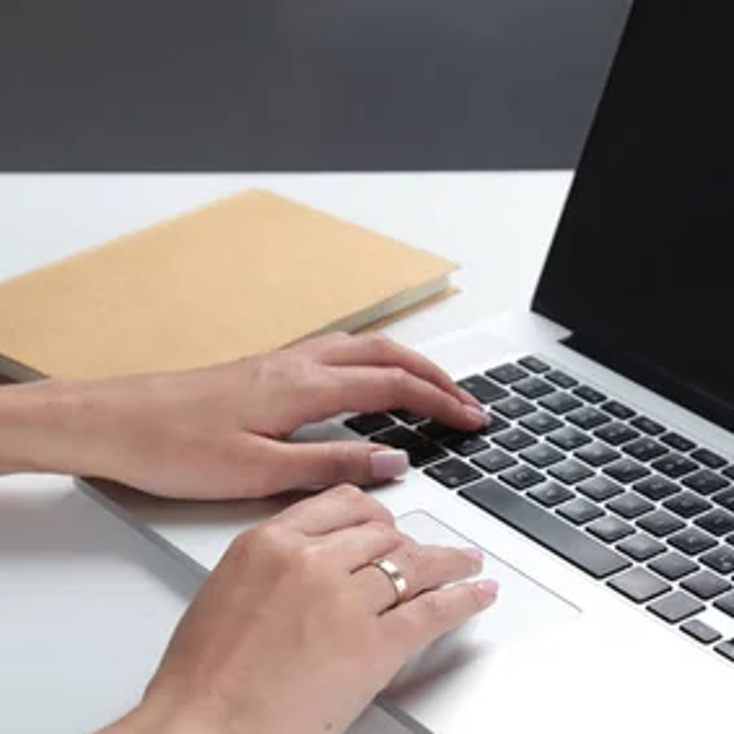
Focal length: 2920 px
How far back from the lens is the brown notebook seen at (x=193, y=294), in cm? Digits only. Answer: 134.6
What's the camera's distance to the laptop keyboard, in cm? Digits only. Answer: 115.0
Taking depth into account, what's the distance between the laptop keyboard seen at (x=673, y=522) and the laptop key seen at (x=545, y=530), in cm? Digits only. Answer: 5.0
